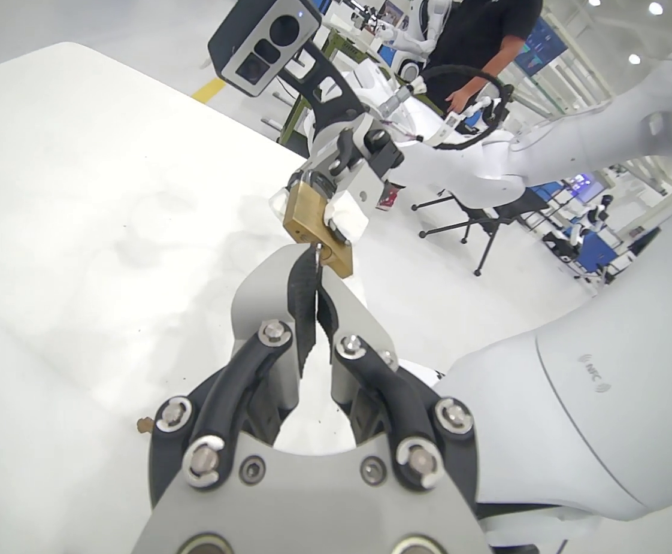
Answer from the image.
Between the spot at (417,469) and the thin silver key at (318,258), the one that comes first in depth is the spot at (417,469).
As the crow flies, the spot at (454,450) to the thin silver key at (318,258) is 88 millimetres.
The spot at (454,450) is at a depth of 67 millimetres.
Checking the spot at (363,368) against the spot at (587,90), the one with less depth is the spot at (363,368).
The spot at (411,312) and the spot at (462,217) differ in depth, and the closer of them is the spot at (411,312).
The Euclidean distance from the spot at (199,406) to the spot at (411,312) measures 1710 millimetres.
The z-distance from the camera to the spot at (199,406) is 75 millimetres.
